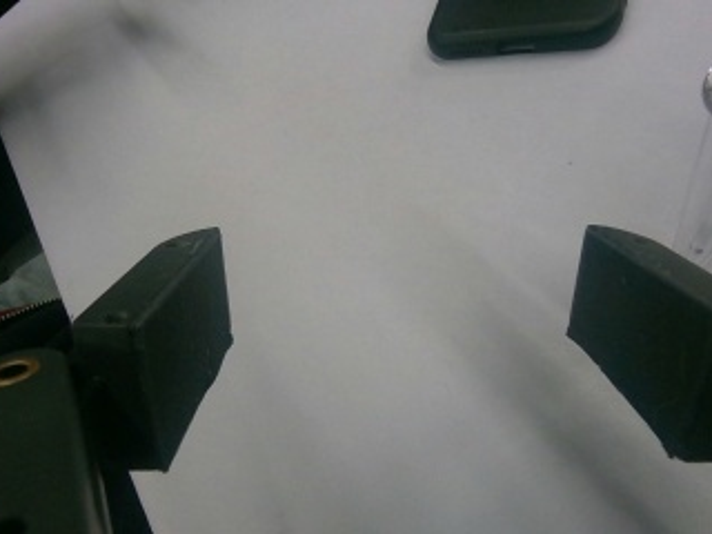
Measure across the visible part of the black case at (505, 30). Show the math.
Real size: about 7.5 cm
Opposite edges: (428, 30), (617, 30)
Size in pixels = 617 - 428 = 189 px
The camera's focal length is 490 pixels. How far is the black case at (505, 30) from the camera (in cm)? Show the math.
Distance = focal length * real size / size in pixels = 490 * 7.5 / 189 = 19.4 cm
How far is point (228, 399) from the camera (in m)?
0.172
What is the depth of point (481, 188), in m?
0.174
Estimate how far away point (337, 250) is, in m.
0.185
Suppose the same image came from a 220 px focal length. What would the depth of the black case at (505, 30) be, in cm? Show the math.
Distance = focal length * real size / size in pixels = 220 * 7.5 / 189 = 8.7 cm
